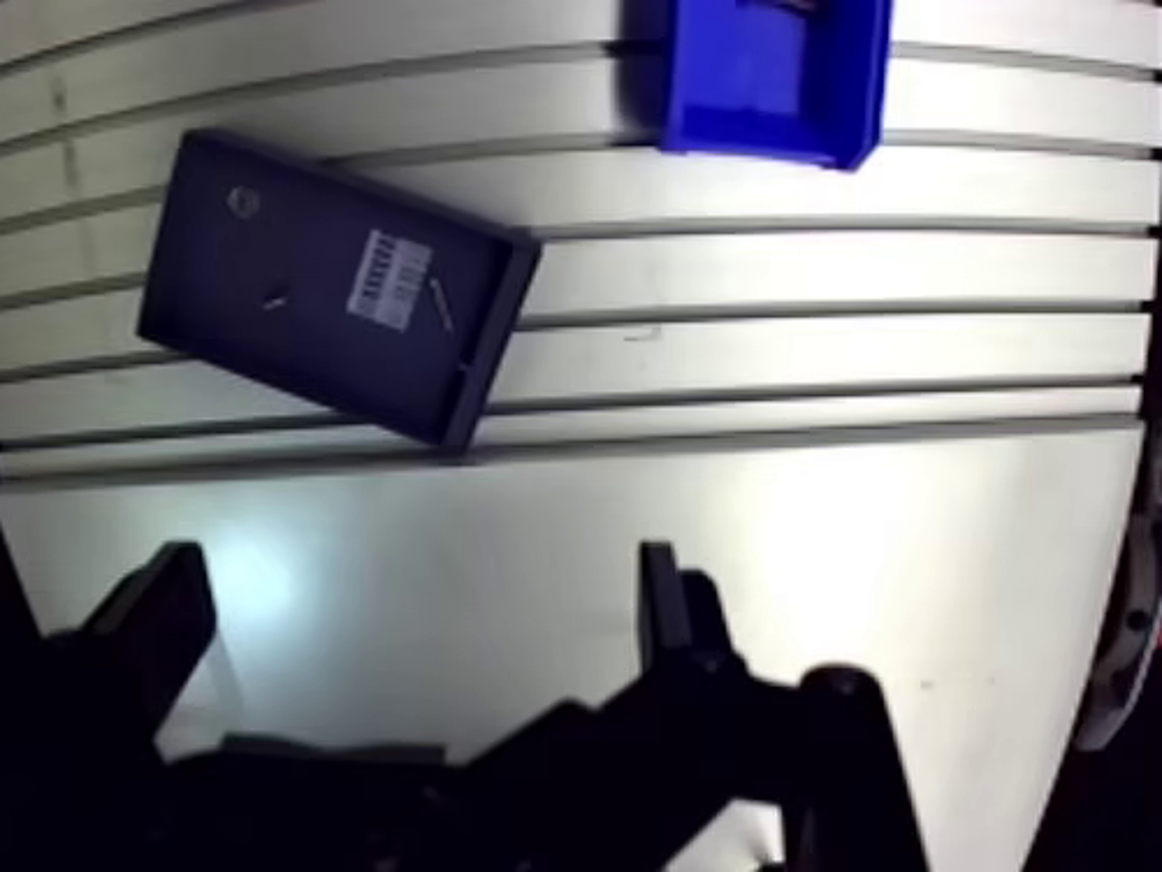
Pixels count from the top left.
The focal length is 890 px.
Input: To get to the blue bin at (778, 59), what vertical direction in the photo does the white printed label at (395, 260) need to move in?
Output: Up
Input: Compared with 1 inch, is the white printed label at (395, 260) wider?
Output: Yes
Input: The white printed label at (395, 260) stays where it is. Does the blue bin at (778, 59) need to be moved left or right to reach it?
Output: Left
